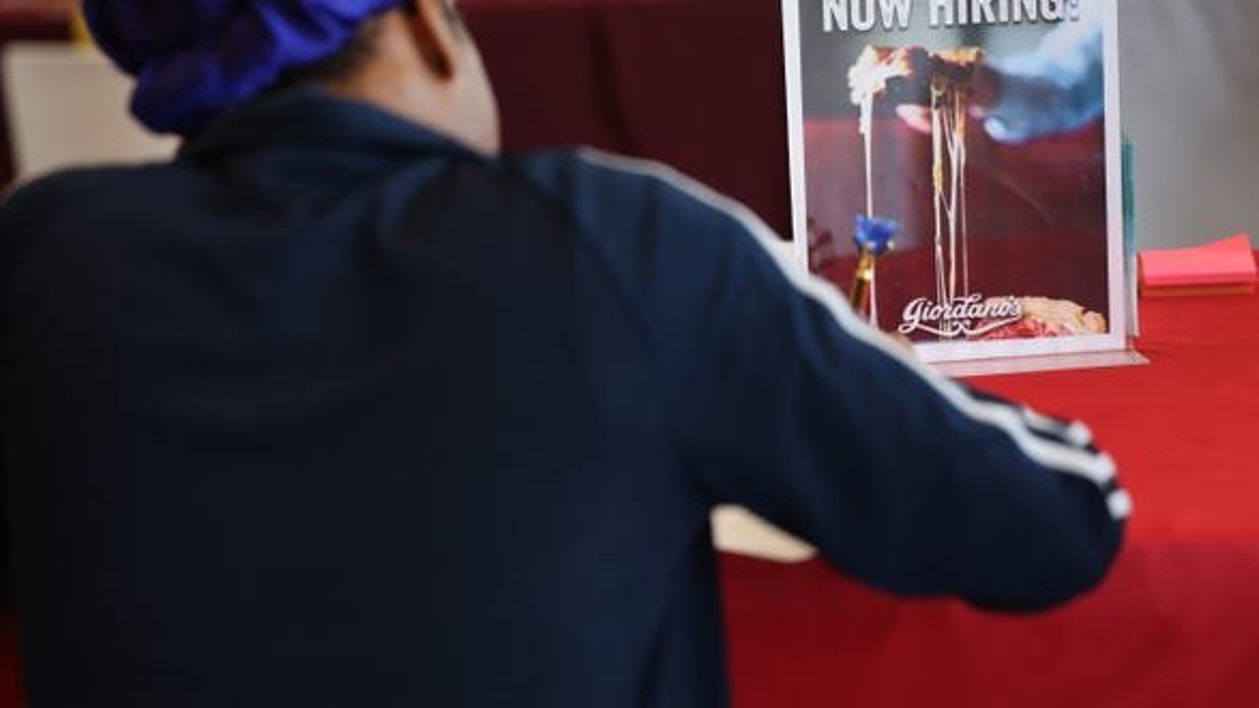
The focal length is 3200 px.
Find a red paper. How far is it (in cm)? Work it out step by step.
Position in the image: (1200, 264)
Opposite edges: (1142, 271), (1253, 260)
Size in pixels = sqrt((1253 - 1142)^2 + (271 - 260)^2) = 112 px
Actual size ≈ 8.0 cm
Depth = focal length * actual size / size in pixels = 3200 * 8.0 / 112 = 228.6 cm
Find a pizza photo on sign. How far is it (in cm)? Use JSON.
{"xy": [961, 131], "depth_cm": 206.6}
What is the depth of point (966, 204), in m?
2.07
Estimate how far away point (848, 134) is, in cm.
207.2
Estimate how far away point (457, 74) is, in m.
1.80
